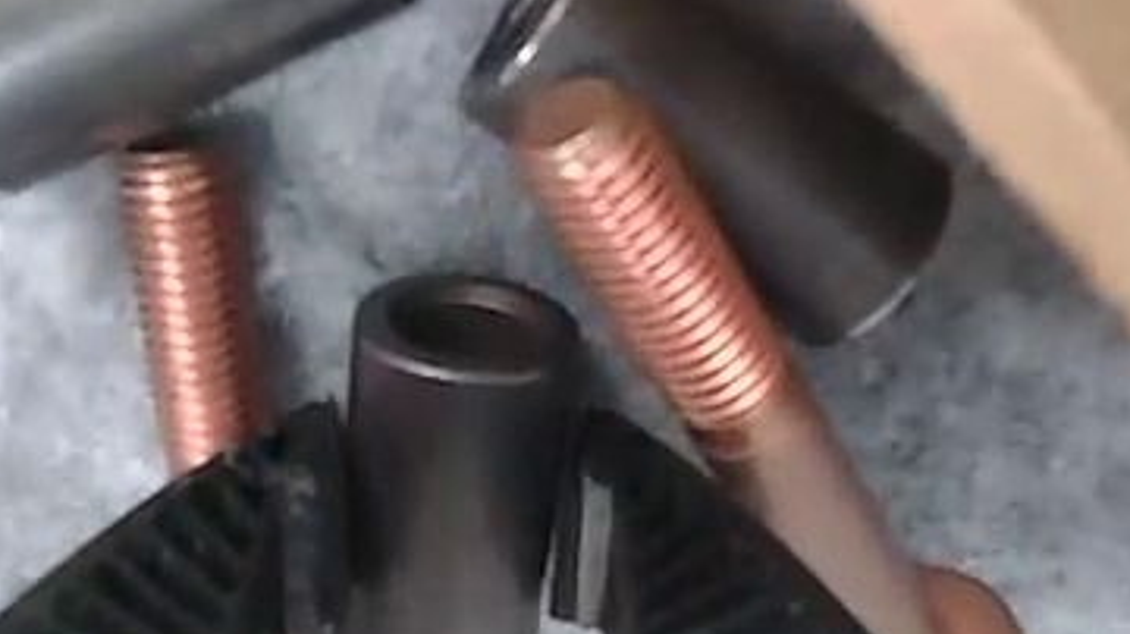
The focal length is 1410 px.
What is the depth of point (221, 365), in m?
0.116
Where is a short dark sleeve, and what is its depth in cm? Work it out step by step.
Location: (450, 491)
Endpoints: (350, 487), (552, 510)
Size in pixels = √((552 - 350)² + (510 - 487)²) = 203 px
Real size ≈ 1.6 cm
Distance from the camera = focal length · real size / size in pixels = 1410 · 1.6 / 203 = 11.1 cm
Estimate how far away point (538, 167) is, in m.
0.099
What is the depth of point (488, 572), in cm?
11.1
